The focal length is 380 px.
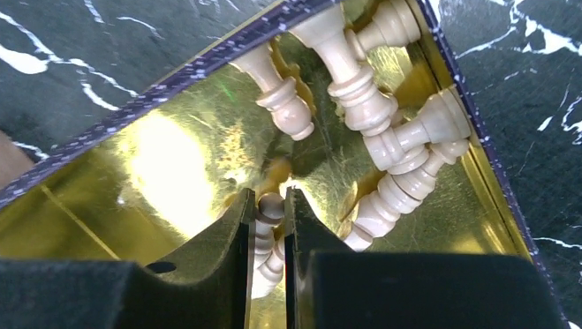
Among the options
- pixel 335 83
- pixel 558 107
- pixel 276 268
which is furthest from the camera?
pixel 276 268

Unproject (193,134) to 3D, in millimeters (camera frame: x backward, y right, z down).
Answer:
(-154, -39, -12)

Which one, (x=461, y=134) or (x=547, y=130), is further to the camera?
(x=547, y=130)

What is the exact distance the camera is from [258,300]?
197mm

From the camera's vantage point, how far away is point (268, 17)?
0.288 ft

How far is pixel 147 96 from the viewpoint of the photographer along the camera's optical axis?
0.327 feet

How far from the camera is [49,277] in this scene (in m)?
0.033

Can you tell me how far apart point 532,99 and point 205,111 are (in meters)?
0.123

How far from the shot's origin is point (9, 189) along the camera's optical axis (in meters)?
0.117

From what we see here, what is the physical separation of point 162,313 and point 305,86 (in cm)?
10.7

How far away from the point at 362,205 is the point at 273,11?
88 millimetres

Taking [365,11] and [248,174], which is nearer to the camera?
[365,11]

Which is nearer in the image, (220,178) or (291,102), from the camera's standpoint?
(291,102)

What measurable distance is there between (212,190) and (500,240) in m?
0.127

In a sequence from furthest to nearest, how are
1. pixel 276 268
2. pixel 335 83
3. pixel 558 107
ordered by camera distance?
pixel 276 268, pixel 558 107, pixel 335 83

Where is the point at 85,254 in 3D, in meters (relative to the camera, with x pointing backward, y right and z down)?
(-0.181, -0.097, 0.042)

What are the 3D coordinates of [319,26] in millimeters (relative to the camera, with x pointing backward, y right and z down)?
(-104, 8, -38)

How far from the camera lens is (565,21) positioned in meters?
0.125

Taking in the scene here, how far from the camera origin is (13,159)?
168 mm

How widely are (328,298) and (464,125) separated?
9.8cm

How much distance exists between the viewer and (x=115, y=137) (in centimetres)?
15.8

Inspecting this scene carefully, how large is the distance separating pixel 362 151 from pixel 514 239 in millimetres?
77

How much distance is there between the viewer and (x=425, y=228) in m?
0.167
